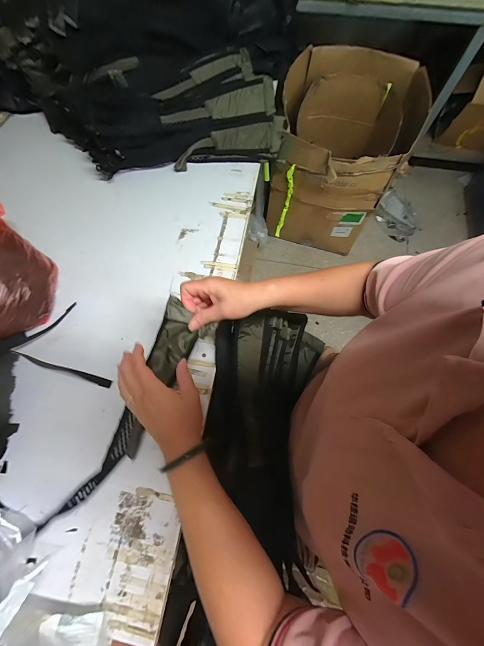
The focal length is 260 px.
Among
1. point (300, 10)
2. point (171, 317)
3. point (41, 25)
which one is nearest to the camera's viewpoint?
point (171, 317)

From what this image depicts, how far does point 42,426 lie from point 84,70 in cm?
90.2

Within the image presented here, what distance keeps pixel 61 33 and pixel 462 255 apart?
3.336 ft

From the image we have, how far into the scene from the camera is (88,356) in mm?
512

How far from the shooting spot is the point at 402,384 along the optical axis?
24.5 cm

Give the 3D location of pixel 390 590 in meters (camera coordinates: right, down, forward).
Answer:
(0.099, 0.178, 0.171)

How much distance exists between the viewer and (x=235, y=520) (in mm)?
293

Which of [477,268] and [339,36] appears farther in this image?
[339,36]

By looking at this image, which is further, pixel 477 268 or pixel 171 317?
pixel 171 317

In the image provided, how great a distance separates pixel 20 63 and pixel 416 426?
1118 mm

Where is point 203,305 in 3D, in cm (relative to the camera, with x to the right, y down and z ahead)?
(-6.1, -2.8, 40.9)

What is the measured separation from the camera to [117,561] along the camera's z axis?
40.0cm

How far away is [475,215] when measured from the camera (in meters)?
1.386

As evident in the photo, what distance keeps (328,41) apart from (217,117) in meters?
1.043

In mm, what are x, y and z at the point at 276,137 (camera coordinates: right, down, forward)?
(87, -463, 638)

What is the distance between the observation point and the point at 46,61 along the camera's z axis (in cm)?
65.4

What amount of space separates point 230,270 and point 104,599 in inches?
23.39

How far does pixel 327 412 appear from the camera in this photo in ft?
1.041

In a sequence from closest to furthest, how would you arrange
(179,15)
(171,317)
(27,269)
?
(171,317), (27,269), (179,15)

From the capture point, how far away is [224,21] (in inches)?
31.36

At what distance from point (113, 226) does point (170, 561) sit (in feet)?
2.176

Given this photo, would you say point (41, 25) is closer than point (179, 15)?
Yes

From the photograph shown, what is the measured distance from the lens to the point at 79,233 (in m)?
0.616
